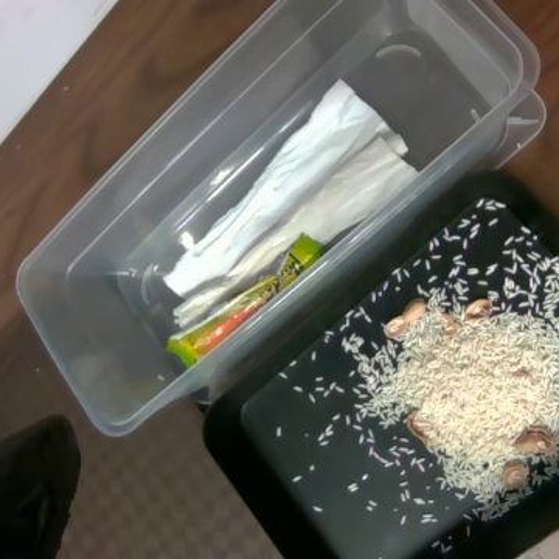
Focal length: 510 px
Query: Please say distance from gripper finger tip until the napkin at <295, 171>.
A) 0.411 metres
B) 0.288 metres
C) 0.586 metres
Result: B) 0.288 metres
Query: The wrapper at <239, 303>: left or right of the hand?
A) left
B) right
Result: A) left
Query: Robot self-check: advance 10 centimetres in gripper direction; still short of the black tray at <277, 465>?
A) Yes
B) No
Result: A) Yes
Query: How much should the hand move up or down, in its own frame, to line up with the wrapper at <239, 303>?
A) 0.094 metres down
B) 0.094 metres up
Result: A) 0.094 metres down
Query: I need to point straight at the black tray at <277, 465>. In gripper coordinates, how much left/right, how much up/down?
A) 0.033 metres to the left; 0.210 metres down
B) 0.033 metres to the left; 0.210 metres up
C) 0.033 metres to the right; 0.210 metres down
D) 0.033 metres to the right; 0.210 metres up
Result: A) 0.033 metres to the left; 0.210 metres down
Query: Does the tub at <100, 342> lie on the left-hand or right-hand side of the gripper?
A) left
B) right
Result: A) left
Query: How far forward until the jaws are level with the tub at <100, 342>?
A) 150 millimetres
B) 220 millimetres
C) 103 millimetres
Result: B) 220 millimetres
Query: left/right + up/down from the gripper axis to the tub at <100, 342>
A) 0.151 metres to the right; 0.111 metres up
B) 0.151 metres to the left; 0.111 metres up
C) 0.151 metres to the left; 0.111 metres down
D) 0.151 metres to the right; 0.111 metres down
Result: C) 0.151 metres to the left; 0.111 metres down
